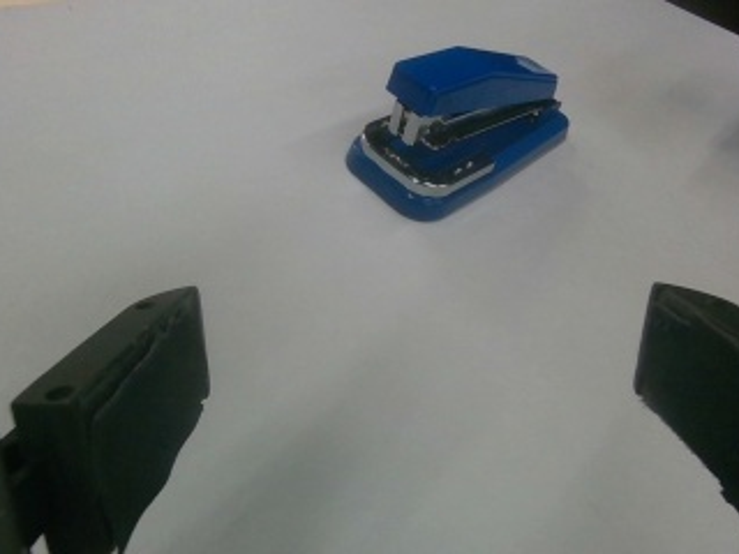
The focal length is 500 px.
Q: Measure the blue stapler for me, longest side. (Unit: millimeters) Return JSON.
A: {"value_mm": 103}
